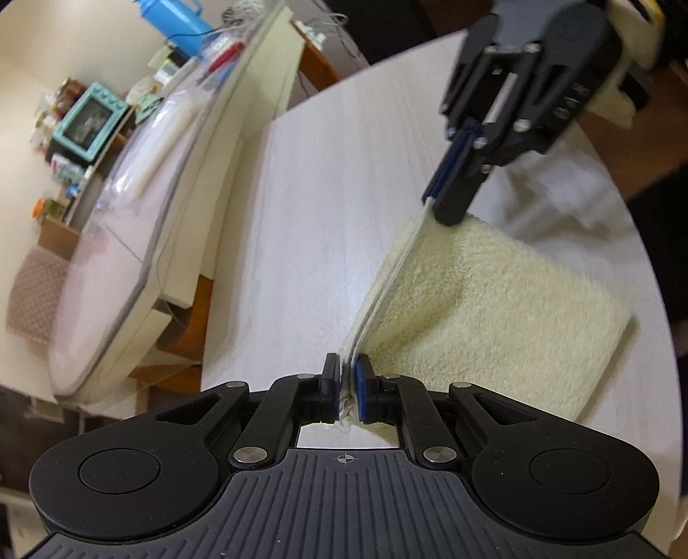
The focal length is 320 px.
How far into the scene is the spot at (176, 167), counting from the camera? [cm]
Roughly 31 cm.
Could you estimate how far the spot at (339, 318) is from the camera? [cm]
Roughly 23 cm.
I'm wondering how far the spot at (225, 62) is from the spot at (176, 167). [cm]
Roughly 30 cm.
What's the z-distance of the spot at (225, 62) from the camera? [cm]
Roughly 44 cm.
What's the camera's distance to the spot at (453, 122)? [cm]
Roughly 15 cm.
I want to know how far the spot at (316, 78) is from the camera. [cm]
Roughly 87 cm.
